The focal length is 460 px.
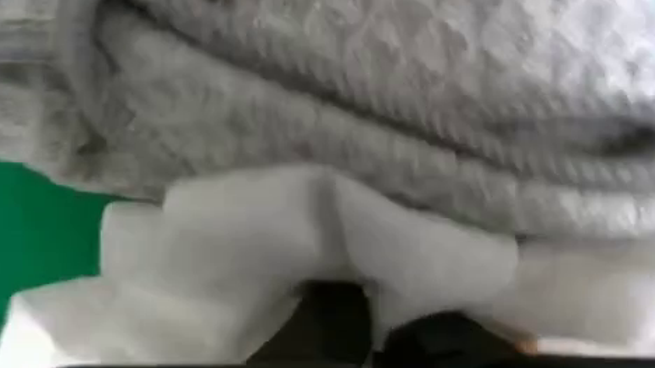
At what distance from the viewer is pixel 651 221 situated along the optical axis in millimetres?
79

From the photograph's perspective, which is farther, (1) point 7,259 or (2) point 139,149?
(1) point 7,259

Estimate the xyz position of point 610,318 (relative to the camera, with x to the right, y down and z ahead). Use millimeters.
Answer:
(51, 24, 81)

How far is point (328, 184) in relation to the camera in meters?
0.08

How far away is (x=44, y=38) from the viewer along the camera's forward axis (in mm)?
90

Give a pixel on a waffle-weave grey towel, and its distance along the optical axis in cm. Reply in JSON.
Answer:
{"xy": [396, 93], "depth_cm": 8.1}

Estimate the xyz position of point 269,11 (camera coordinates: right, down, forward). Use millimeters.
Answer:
(-11, -32, 85)

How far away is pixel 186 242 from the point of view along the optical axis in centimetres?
8.8

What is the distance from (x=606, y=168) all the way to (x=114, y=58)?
93 mm

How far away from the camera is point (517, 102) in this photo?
0.265 feet

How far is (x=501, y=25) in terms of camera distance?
81mm

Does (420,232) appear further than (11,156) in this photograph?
No

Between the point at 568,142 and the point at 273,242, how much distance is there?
0.190 feet

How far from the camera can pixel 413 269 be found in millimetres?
79

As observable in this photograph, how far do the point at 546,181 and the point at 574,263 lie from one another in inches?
0.63

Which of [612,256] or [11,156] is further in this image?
[11,156]

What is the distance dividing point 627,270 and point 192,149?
0.08 metres

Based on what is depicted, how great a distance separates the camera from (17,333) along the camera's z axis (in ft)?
0.35
